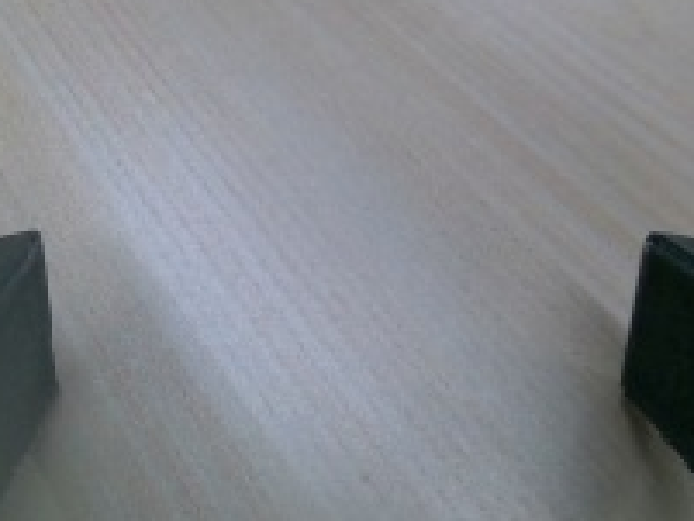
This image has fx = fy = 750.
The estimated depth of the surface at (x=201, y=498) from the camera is 3.8 inches.
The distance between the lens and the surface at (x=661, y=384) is 3.5 inches.
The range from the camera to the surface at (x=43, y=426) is 3.9 inches.
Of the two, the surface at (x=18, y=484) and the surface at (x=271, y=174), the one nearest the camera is the surface at (x=18, y=484).
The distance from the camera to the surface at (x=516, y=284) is 4.5 inches.
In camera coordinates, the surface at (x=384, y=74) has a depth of 5.1 inches.
